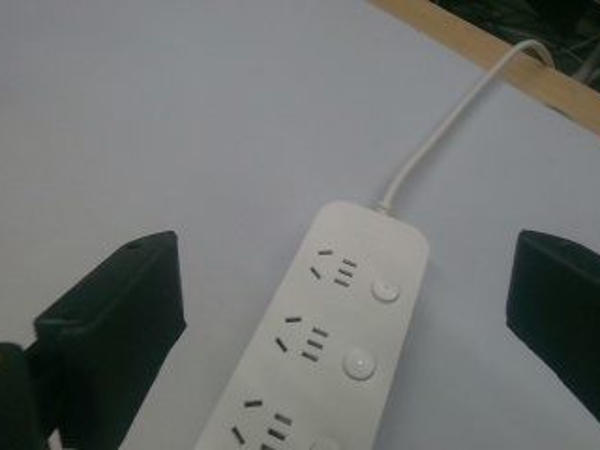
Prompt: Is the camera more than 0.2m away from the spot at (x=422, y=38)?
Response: Yes.

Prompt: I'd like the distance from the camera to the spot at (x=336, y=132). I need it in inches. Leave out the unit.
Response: 12.6

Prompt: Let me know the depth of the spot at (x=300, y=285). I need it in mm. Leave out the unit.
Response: 208

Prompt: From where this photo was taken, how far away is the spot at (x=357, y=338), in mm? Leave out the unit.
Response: 194

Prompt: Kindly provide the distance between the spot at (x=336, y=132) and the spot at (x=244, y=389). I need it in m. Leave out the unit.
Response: 0.209

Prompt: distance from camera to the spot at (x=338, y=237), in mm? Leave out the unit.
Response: 227

